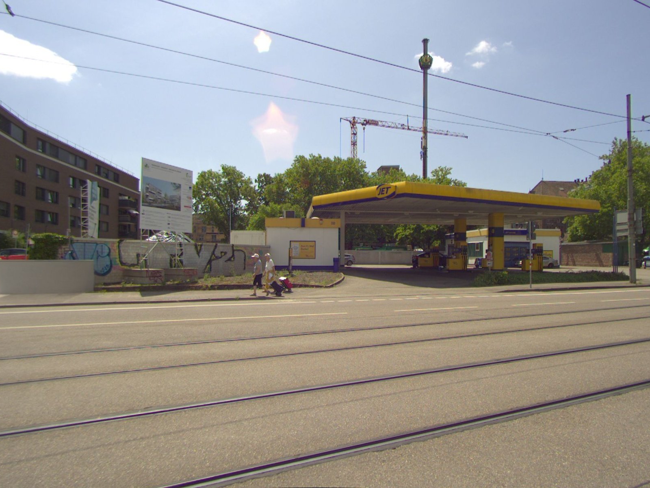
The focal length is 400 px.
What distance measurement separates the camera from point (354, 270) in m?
26.8

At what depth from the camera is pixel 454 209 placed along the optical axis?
3264 centimetres

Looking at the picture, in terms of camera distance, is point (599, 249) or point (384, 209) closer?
point (384, 209)

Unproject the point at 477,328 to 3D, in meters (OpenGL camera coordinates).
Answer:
(3.06, -1.64, -8.09)

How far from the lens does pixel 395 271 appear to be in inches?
1058

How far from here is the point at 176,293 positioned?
14.2m

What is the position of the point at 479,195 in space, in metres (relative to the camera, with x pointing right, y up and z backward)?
(9.99, 2.98, -25.96)

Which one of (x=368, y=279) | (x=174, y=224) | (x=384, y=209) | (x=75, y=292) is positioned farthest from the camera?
(x=384, y=209)

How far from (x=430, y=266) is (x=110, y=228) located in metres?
63.3

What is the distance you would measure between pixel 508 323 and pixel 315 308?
4667 mm

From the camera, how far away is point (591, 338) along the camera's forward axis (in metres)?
7.14

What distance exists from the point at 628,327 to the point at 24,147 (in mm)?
62793

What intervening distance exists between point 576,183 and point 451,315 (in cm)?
6589

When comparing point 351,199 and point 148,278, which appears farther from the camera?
point 351,199

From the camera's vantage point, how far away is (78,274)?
16109mm

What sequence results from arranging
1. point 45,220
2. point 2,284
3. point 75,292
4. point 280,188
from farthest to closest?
point 280,188, point 45,220, point 2,284, point 75,292

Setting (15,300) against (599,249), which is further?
(599,249)

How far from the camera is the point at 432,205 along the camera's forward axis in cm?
3169

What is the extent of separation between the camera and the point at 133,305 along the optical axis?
11322 mm

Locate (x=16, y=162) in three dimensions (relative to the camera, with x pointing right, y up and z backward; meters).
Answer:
(-38.30, 9.68, -49.14)

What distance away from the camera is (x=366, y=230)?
6787 centimetres

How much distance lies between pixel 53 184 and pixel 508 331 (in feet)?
215

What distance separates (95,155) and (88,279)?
203 ft
